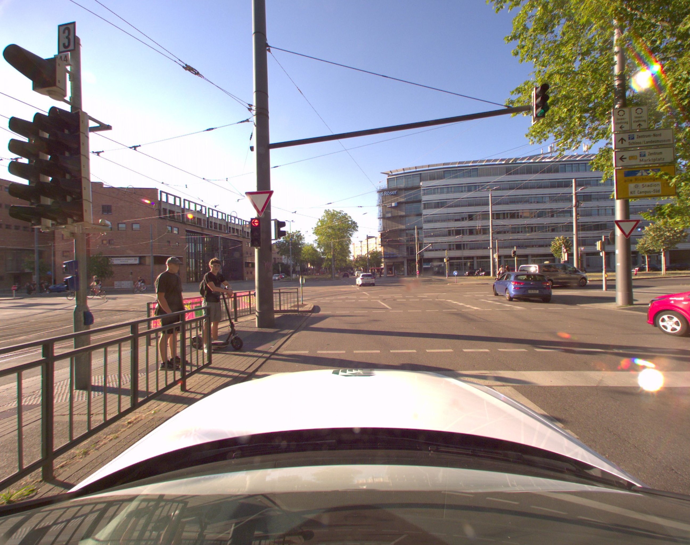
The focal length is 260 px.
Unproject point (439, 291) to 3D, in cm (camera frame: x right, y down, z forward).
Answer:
(638, 146, 1839)

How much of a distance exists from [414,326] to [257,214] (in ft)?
18.1

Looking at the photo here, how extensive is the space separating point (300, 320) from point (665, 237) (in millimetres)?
39209

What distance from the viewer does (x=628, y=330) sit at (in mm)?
6481

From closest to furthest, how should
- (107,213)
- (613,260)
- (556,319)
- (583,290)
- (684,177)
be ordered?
1. (556,319)
2. (684,177)
3. (583,290)
4. (107,213)
5. (613,260)

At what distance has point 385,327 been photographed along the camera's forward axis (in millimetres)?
7228

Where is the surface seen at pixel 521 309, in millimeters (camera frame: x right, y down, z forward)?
(6519, 1457, 9831)

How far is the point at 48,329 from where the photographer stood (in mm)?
8724

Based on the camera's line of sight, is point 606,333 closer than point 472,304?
Yes

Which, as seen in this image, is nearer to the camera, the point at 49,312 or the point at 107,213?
the point at 49,312

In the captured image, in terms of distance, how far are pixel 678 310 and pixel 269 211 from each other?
10.3 meters

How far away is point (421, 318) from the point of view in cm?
839

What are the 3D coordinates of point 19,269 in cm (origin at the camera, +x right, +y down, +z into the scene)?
(-6640, -21, 5195)

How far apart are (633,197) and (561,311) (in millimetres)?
5526

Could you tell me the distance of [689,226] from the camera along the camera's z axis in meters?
10.1

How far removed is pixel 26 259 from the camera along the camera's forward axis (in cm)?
4450

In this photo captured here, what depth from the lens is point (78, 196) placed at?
3290 millimetres

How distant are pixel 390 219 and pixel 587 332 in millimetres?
59628

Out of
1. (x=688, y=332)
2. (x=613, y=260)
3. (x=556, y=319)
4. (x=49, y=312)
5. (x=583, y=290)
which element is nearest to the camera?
(x=688, y=332)

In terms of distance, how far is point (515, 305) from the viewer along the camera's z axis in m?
11.3

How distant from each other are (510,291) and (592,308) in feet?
9.82

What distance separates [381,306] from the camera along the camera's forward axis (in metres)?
11.3

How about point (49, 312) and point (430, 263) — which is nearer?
point (49, 312)
